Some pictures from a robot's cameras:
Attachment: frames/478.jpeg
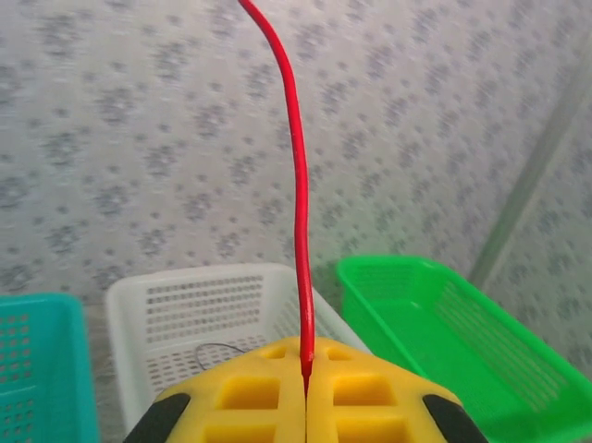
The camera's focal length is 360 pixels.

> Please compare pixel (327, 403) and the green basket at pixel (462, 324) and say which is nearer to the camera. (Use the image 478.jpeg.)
pixel (327, 403)
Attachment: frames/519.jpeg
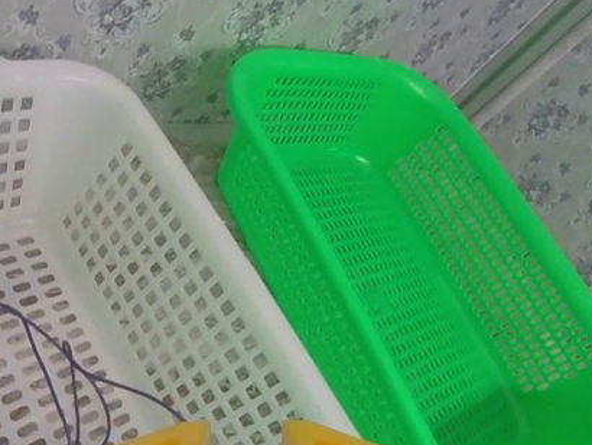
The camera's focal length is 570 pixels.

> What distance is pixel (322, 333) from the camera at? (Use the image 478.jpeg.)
about 48 centimeters
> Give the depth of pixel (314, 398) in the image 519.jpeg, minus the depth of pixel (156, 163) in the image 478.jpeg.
-23 centimeters
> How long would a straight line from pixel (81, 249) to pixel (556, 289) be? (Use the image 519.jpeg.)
about 38 centimeters
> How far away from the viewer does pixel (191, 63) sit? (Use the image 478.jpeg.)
about 45 centimeters
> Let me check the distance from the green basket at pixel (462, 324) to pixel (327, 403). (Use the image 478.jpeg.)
about 68 centimeters
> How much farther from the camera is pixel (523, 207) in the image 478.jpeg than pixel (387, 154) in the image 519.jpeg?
20 centimeters
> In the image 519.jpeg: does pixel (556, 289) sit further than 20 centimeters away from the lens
yes
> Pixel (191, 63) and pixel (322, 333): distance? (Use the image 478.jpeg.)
about 39 centimeters
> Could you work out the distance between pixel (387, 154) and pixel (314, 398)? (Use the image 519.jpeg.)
about 35 centimeters
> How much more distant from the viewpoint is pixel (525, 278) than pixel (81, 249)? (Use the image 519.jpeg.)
about 17 centimeters
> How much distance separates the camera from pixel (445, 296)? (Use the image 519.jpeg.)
about 54 centimeters
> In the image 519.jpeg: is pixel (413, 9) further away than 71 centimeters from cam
no
